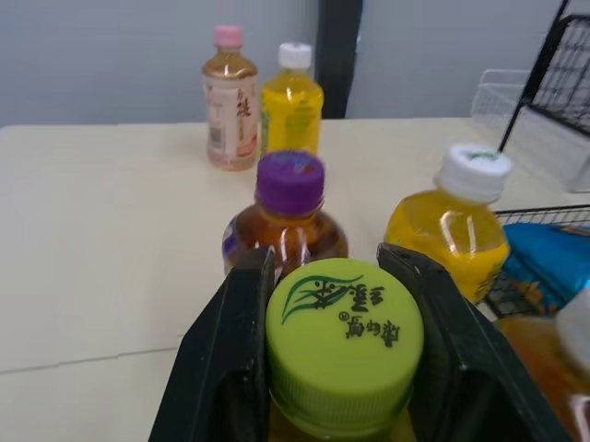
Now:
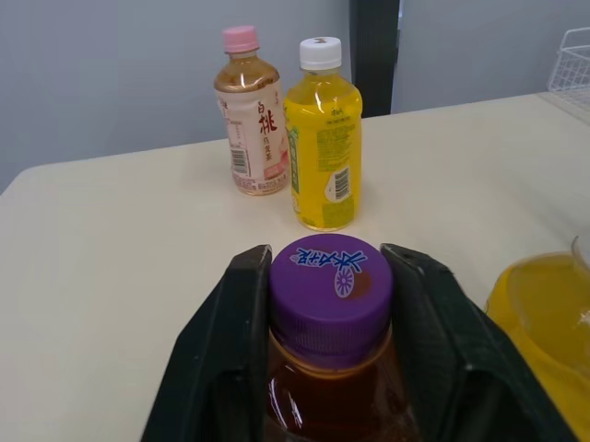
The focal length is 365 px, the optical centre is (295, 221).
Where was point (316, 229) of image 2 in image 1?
hidden
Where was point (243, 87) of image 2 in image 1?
[227, 75]
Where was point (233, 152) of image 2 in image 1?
[212, 129]
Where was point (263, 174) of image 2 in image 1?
[235, 151]
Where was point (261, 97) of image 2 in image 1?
[241, 86]
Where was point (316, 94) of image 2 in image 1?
[288, 88]
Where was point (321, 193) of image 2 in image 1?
hidden
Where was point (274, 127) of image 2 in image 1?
[248, 113]
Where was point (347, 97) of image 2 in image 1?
[312, 92]
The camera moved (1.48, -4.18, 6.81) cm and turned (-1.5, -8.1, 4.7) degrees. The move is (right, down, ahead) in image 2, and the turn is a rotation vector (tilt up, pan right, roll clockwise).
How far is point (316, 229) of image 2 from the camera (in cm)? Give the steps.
In image 1: hidden, so can't triangulate
Depth by eye ≈ 32.4 cm
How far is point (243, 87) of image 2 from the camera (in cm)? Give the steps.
In image 1: (227, 75)
Lens distortion: small
Corrected for the turn = (227, 75) rotated by (1.5, 8.1, -4.7) degrees = (267, 71)
Parallax in x = 267 - 243 = 24 px
Pixels from centre = 267 - 295 = -28 px
Depth = (focal length · move right - pixels from centre · move ahead) / parallax = (365 · 1.48 - (-28) · 6.81) / 24 = (540.2 - (-190.68)) / 24 = 730.88 / 24 = 30.5 cm
